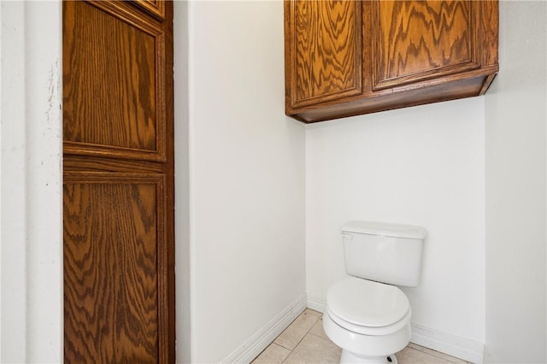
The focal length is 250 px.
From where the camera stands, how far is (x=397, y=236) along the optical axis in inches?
54.2

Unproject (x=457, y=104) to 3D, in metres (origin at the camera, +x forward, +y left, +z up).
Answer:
(1.38, -1.03, 0.43)

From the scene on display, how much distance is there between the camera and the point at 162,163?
41.9 inches

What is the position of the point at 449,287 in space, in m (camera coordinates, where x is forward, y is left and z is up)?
(1.42, -1.01, -0.61)

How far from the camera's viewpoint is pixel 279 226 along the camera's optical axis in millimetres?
1593

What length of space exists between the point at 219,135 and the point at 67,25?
24.4 inches

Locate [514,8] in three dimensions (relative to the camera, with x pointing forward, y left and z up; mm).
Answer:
(864, -845, 606)

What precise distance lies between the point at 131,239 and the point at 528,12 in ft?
5.06

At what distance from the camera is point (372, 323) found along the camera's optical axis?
1.03 metres

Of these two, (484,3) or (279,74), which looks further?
(279,74)

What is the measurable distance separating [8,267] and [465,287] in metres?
1.82

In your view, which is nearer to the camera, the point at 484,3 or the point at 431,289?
the point at 484,3

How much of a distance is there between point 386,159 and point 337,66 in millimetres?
655

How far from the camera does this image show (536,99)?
71cm

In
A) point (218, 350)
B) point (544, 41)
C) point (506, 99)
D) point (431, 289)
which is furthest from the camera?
point (431, 289)

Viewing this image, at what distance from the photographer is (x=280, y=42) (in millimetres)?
1591

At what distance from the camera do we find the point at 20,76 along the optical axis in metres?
0.29

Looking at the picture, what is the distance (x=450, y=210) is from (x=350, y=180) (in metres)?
0.59

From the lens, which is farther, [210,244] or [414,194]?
[414,194]

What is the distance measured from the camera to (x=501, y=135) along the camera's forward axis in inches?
40.1

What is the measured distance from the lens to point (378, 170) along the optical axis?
1.61 meters

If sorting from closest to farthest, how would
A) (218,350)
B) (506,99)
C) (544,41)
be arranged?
(544,41), (506,99), (218,350)

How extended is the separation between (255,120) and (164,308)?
1.02 metres
